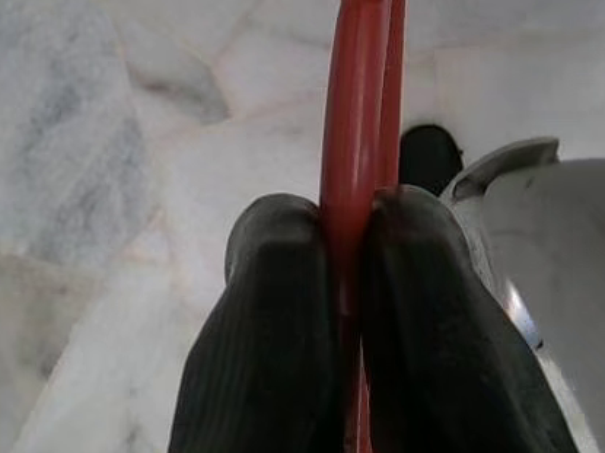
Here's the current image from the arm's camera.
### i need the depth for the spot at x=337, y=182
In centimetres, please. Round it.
9

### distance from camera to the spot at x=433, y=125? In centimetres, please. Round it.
61

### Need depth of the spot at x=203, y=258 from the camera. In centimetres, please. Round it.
68

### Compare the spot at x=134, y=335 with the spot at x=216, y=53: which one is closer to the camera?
spot at x=216, y=53

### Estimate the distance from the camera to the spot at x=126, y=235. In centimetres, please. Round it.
69

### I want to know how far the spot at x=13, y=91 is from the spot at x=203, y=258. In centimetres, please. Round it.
29

